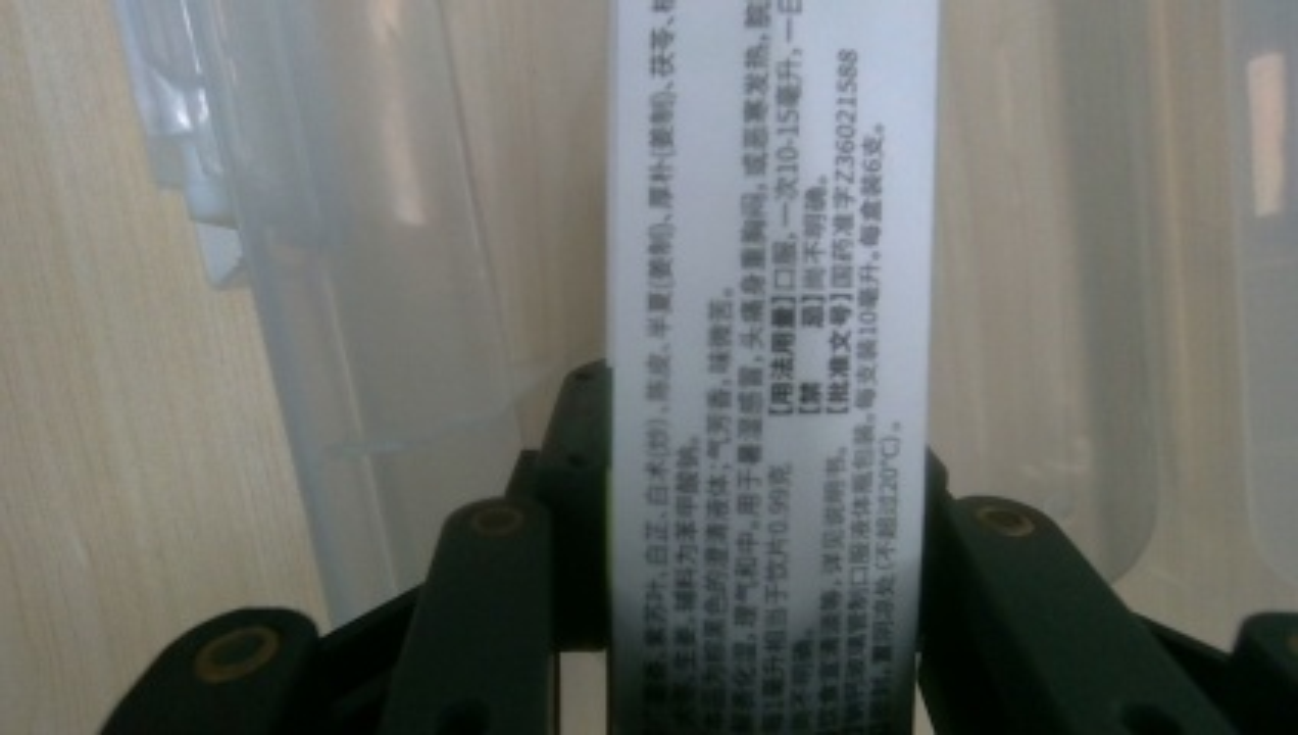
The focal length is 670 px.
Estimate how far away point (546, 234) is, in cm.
17.8
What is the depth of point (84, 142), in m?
0.171
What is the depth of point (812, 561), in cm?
6.7
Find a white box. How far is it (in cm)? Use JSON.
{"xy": [766, 307], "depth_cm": 6.4}
